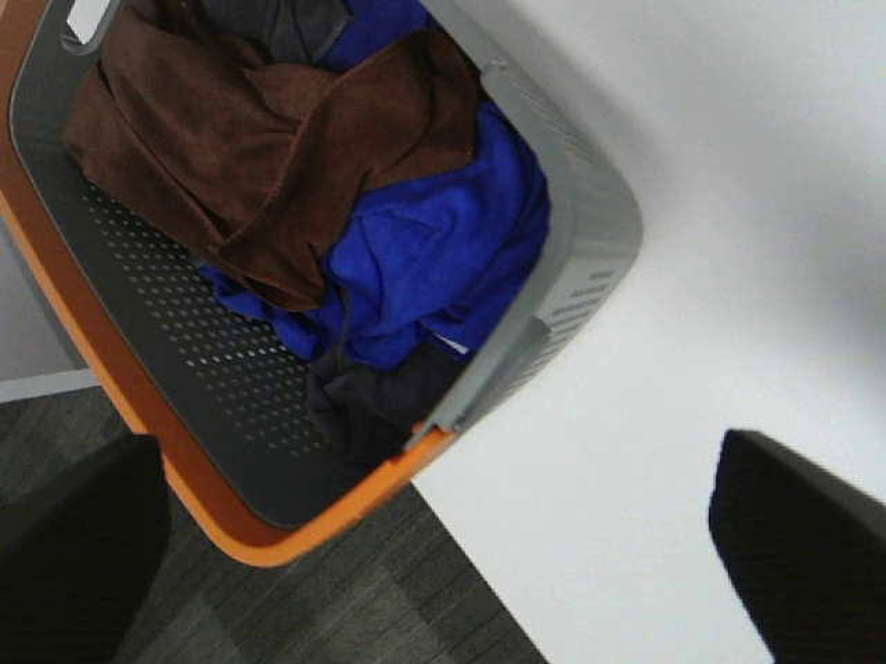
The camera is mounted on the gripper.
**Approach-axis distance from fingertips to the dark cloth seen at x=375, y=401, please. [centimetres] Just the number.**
28.3

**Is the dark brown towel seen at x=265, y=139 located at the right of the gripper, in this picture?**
No

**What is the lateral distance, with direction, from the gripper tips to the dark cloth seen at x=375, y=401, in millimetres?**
37 to the left

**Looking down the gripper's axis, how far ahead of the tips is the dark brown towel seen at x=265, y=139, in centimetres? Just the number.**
34.8

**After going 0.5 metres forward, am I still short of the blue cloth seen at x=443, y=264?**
No

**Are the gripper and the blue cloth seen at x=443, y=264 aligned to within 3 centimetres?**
No

